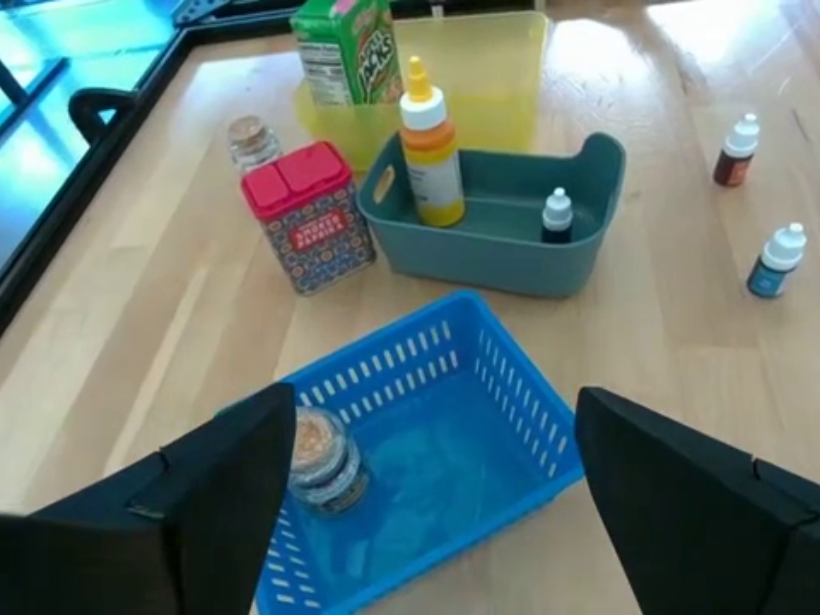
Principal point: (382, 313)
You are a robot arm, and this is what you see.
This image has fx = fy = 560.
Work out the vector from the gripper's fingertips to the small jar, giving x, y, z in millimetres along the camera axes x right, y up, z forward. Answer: (-39, -49, 142)
